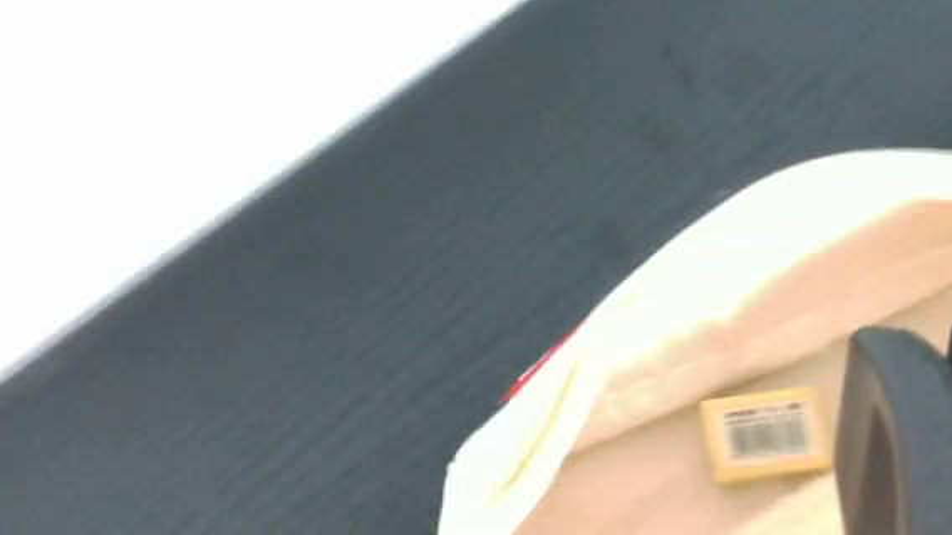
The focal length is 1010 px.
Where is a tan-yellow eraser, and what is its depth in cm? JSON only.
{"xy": [766, 431], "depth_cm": 26.8}
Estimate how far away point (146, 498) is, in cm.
31.9
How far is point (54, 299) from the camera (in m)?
0.350
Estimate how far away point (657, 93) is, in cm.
34.1
